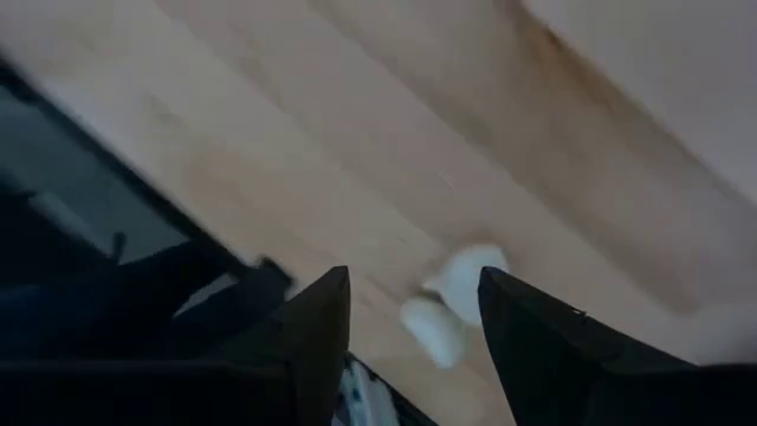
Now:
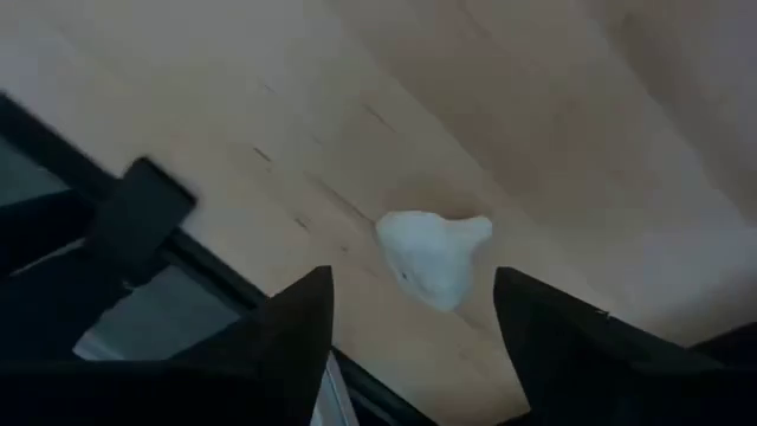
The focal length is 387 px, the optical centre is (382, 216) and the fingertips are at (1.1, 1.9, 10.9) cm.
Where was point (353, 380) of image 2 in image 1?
[403, 410]
